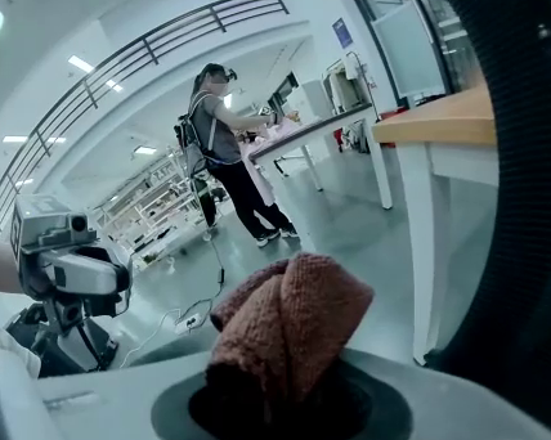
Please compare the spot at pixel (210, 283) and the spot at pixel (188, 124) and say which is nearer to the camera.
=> the spot at pixel (188, 124)
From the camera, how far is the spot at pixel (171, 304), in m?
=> 1.68 m
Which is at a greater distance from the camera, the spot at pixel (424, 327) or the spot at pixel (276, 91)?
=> the spot at pixel (276, 91)
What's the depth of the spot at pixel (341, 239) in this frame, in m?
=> 1.28 m
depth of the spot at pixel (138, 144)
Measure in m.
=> 3.86 m
